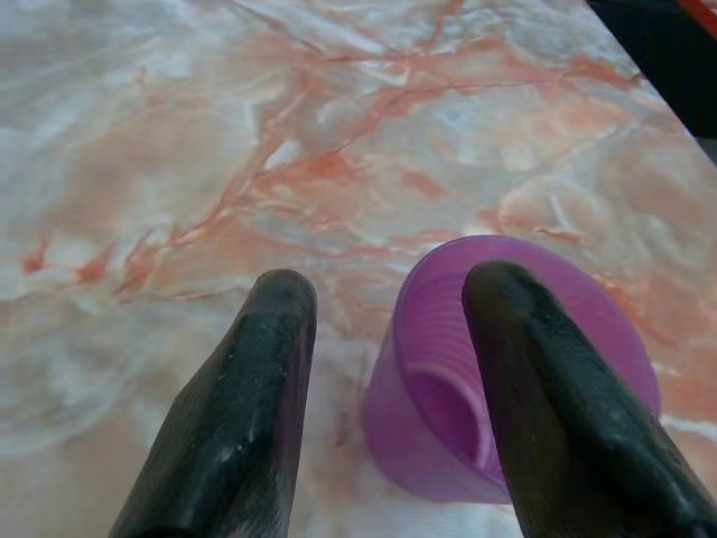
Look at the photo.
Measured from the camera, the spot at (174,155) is 0.25 m away.
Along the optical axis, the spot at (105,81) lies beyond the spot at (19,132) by 0.04 m.
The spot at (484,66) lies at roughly 0.37 m from the camera.
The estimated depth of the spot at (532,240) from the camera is 0.27 m.
